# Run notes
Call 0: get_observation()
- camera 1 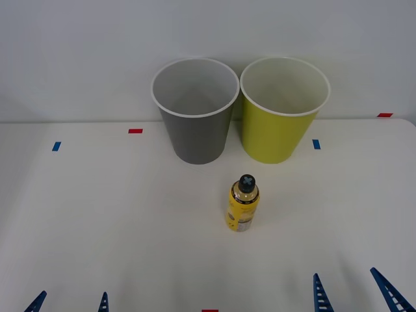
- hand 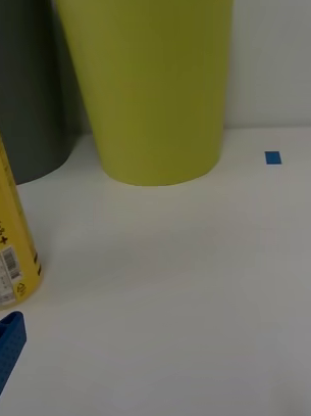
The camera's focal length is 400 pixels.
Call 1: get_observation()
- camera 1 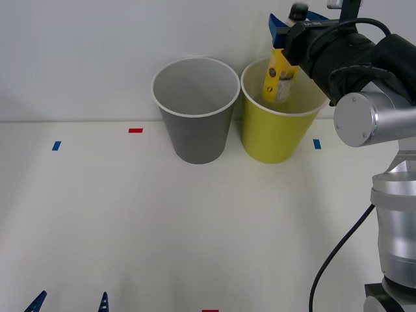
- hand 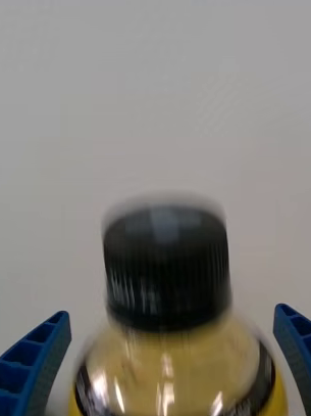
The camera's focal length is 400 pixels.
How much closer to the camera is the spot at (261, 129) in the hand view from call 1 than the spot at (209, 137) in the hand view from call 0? 27.6 centimetres.
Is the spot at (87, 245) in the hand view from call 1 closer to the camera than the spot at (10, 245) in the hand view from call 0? Yes.
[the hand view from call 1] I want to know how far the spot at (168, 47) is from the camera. 19.4 centimetres.
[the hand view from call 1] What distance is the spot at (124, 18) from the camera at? 19.6 centimetres.
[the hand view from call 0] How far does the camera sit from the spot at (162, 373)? 26.1 centimetres.
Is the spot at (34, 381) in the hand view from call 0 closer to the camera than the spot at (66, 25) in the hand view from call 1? No.
